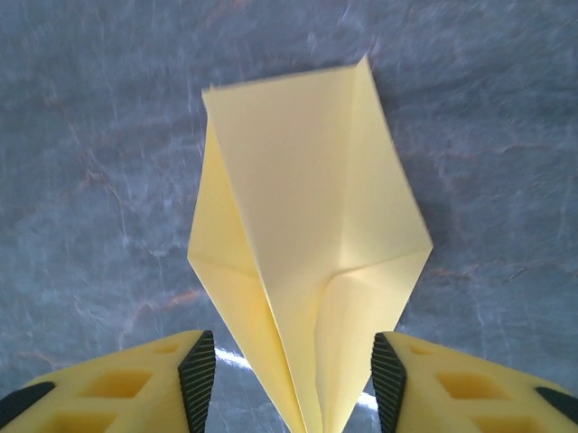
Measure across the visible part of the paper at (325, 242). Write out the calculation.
Physical size ≈ 10.3 cm
Edges: (203, 285), (418, 210)
Size in the image = sqrt((418 - 203)^2 + (285 - 210)^2) = 228 px
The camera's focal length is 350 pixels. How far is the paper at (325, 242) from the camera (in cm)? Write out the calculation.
Depth = focal length * physical size / size in the image = 350 * 10.3 / 228 = 15.8 cm
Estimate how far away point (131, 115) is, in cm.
22.4
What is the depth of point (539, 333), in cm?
14.9
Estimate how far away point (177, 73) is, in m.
0.213
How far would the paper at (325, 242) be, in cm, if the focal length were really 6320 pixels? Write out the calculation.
Depth = focal length * physical size / size in the image = 6320 * 10.3 / 228 = 285.5 cm
